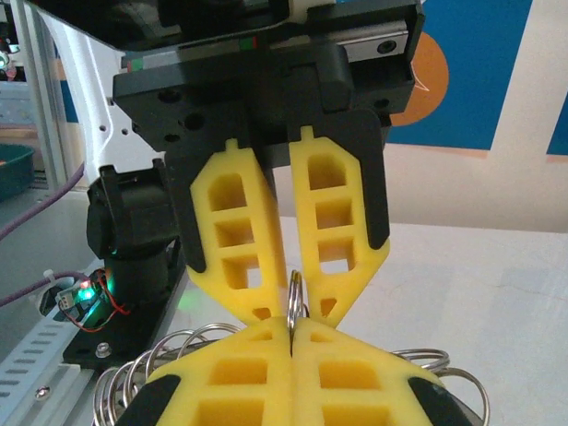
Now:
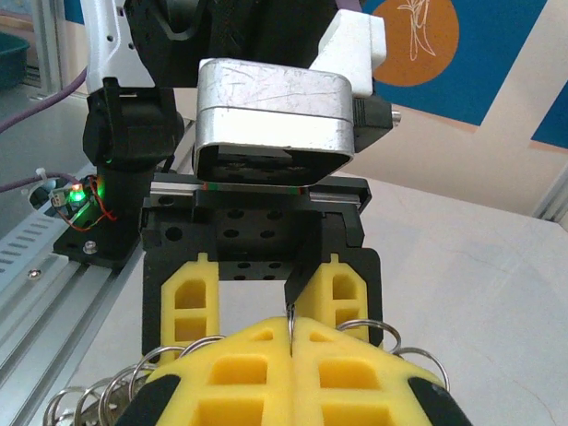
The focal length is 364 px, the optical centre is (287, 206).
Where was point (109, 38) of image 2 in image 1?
[101, 128]
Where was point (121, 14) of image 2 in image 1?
[111, 103]
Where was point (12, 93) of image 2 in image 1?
[21, 199]
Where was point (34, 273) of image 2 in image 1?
[42, 392]
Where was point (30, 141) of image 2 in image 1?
[38, 243]
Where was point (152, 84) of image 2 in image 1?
[150, 165]
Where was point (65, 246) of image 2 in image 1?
[75, 353]
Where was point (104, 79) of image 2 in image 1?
[100, 169]
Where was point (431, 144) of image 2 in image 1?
[443, 176]
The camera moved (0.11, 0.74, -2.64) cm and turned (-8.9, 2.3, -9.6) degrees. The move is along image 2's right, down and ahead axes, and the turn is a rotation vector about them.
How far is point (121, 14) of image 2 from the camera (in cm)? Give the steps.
Same point in image 1: (111, 103)
Lens distortion: small
Corrected for the turn = (111, 103) rotated by (8.9, -2.3, 9.6) degrees = (107, 3)
Parallax in x = 107 - 121 = -14 px
Pixels from centre = 107 - 287 = -180 px
Depth = (focal length · move right - pixels from centre · move ahead) / parallax = (364 · 0.11 - (-180) · (-2.64)) / (-14) = (40.04 - 475.2) / (-14) = -435.16 / (-14) = 31.1 cm
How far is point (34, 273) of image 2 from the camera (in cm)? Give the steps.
Same point in image 1: (42, 392)
Lens distortion: small
Corrected for the turn = (42, 392) rotated by (8.9, -2.3, 9.6) degrees = (12, 288)
Parallax in x = 12 - 34 = -22 px
Pixels from centre = 12 - 287 = -275 px
Depth = (focal length · move right - pixels from centre · move ahead) / parallax = (364 · 0.11 - (-275) · (-2.64)) / (-22) = (40.04 - 726) / (-22) = -685.96 / (-22) = 31.2 cm
